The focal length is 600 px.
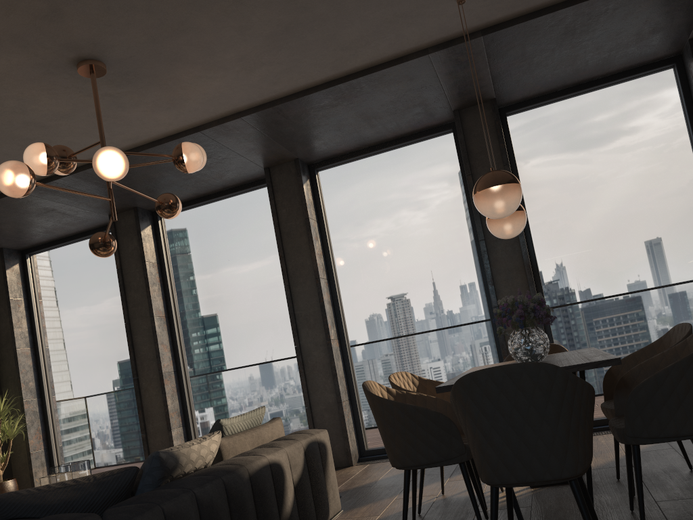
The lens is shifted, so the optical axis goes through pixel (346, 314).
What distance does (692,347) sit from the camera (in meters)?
2.79

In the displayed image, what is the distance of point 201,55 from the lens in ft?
12.6

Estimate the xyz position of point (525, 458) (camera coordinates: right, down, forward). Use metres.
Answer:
(0.65, 0.52, 2.16)

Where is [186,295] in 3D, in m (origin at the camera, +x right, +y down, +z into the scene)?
(-1.75, -0.21, 6.55)

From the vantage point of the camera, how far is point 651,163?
16.8 feet

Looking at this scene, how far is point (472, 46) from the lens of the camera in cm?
427

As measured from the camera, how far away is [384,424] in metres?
2.93

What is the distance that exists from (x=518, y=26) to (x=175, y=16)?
2289mm

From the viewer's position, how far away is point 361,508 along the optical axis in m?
3.90

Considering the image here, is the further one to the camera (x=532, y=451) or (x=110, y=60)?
(x=110, y=60)

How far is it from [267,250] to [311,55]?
2500mm

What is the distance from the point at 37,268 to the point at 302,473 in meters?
5.56

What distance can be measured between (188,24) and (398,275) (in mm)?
3017

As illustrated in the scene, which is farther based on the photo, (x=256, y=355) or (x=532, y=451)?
(x=256, y=355)

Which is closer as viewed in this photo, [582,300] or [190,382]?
[582,300]

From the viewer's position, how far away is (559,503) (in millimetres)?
3226

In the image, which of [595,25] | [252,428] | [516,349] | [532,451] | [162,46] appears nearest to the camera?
[532,451]

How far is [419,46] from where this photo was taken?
423 centimetres

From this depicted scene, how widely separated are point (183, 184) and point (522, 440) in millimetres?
4799

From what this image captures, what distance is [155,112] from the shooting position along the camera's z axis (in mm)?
4501

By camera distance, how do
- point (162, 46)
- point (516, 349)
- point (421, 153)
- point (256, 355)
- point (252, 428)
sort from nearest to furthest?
point (516, 349) → point (252, 428) → point (162, 46) → point (421, 153) → point (256, 355)

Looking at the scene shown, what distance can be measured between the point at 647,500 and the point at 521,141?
11.5 feet

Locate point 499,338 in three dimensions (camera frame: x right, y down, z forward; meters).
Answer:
(1.33, 0.21, 5.20)
